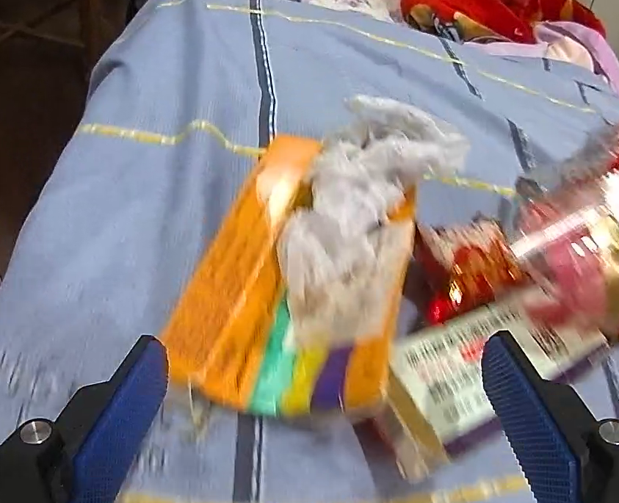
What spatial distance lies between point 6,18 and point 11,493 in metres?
1.53

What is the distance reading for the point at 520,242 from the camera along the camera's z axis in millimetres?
130

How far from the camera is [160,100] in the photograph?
0.716 ft

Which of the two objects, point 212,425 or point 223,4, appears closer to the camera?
point 212,425

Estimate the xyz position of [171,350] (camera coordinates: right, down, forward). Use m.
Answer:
(-0.044, 0.032, 0.139)

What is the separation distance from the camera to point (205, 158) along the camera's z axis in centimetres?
20.0

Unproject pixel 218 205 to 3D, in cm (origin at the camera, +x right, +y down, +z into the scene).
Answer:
(-3.8, -1.9, 18.7)

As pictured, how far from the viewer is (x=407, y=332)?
169 mm

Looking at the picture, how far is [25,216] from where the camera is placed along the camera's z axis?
72.6cm

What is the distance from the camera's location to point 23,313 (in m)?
0.14

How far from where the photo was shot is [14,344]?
0.428ft

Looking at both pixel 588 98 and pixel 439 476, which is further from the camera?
pixel 588 98

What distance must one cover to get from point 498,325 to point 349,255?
2.52 inches

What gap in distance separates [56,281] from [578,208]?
18.2 cm

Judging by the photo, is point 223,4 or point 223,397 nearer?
point 223,397

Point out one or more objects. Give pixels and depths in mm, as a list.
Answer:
- orange box (244, 293): 141 mm
- red snack bag (596, 234): 120 mm
- barcoded carton (457, 374): 139 mm
- blue bedsheet (192, 95): 226 mm

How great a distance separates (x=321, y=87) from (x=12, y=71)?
108.7 centimetres

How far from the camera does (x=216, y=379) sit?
0.438ft
